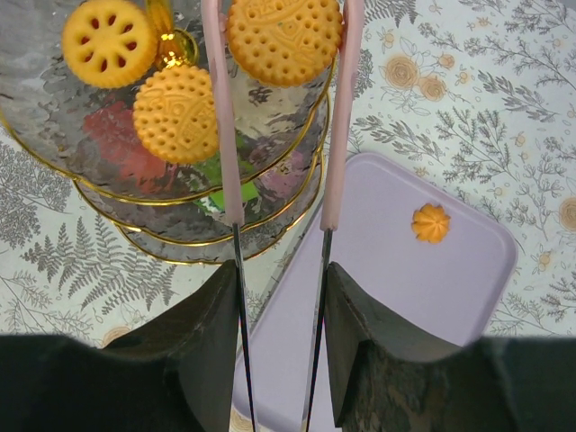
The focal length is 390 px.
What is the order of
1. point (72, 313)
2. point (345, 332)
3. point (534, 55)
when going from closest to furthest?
point (345, 332), point (72, 313), point (534, 55)

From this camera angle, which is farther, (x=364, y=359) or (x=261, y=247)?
(x=261, y=247)

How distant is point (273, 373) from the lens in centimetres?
40.2

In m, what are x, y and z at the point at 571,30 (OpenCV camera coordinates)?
(0.345, -0.227, 0.476)

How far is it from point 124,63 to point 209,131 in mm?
50

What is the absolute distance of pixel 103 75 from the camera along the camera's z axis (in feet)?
0.537

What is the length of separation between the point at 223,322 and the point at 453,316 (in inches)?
15.35

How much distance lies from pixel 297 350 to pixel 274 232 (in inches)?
4.97

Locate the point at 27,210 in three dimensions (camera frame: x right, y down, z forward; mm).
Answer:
(-268, -6, 394)

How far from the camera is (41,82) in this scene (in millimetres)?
174

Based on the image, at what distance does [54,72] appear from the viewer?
0.177 metres

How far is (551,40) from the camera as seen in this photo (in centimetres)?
47.2

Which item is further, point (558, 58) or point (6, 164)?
point (558, 58)

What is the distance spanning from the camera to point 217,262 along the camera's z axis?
1.325 feet

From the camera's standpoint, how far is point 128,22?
0.539 feet

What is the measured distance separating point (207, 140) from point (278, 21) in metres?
0.053

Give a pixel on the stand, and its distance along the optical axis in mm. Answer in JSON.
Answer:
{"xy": [16, 135], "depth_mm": 164}

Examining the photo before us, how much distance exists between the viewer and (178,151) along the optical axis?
157 mm
